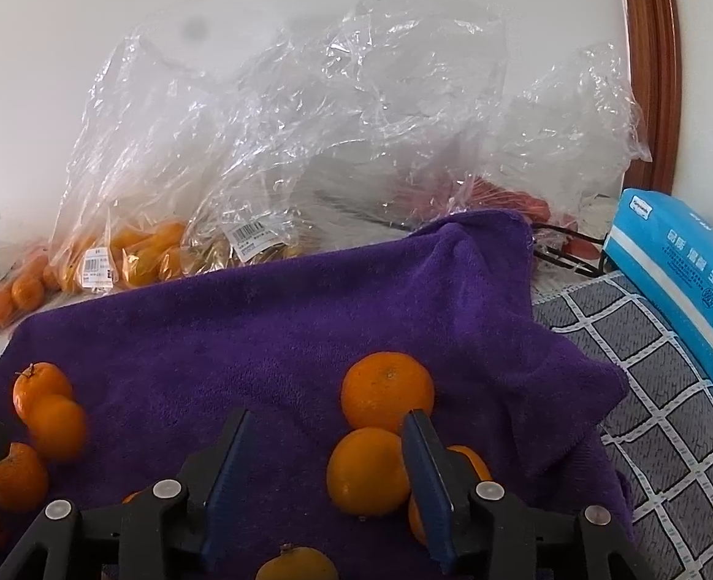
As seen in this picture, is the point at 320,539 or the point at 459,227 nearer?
the point at 320,539

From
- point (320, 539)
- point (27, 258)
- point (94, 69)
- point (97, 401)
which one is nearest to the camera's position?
point (320, 539)

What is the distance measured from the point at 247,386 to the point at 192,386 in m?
0.034

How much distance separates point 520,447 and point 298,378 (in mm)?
113

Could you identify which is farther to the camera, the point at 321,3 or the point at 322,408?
the point at 321,3

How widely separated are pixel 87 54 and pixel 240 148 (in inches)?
9.37

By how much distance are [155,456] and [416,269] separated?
0.181 m

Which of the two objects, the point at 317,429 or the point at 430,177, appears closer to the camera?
the point at 317,429

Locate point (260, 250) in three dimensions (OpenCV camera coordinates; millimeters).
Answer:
(-69, -29, 266)

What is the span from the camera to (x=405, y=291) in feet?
0.743

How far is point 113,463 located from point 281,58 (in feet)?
1.112

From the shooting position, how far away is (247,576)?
0.351ft

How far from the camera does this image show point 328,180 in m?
0.251

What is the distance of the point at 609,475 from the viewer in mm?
98

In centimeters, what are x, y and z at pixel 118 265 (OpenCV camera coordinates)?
(-20.2, -2.5, 27.6)

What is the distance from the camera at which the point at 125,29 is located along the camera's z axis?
26.3cm

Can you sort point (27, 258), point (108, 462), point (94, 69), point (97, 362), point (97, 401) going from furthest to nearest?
point (27, 258), point (94, 69), point (97, 362), point (97, 401), point (108, 462)

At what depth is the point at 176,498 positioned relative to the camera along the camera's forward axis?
0.063 m

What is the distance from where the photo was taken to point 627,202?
20.9 centimetres

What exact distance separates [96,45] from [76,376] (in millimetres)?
335

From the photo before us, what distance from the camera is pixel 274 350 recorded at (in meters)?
0.209

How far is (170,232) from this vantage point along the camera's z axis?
0.979 ft

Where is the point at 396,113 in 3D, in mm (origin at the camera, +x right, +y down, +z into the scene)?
(27, -111, 219)
